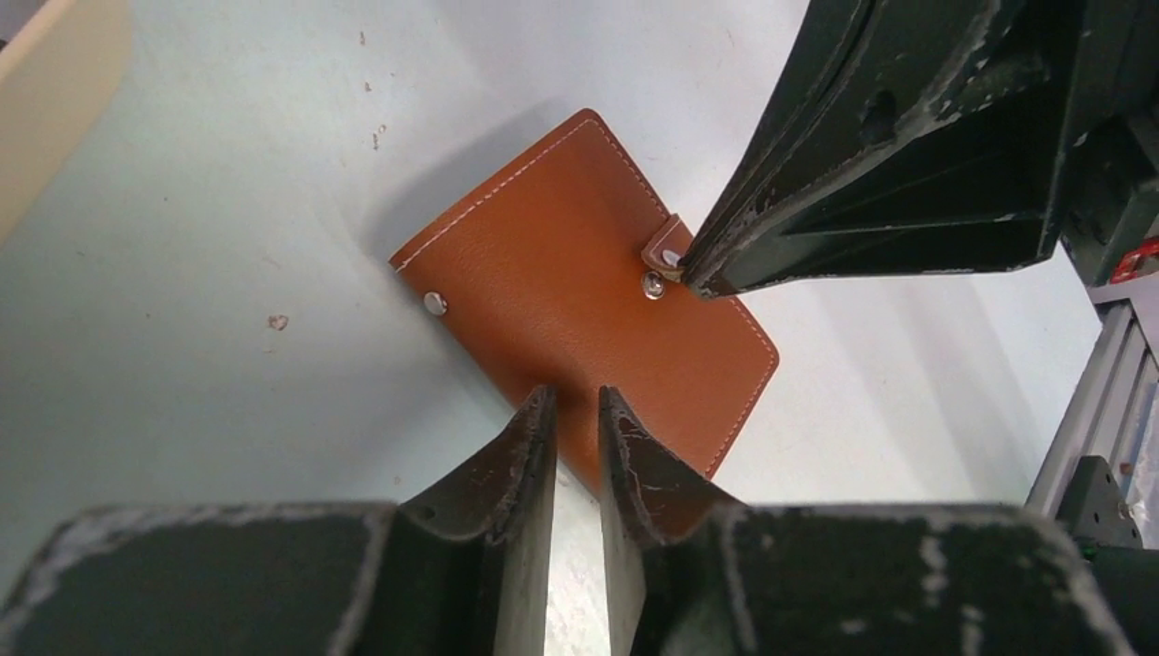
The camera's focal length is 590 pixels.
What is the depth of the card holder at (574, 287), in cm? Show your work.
Actual size ≈ 10.8 cm
Edge pixels: (488, 181), (714, 474)
Size in pixels = sqrt((714 - 488)^2 + (474 - 181)^2) = 370 px
Distance from the camera = focal length * actual size / size in pixels = 590 * 10.8 / 370 = 17.2 cm
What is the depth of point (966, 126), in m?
0.112
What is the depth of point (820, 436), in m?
0.237
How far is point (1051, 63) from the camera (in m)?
0.086
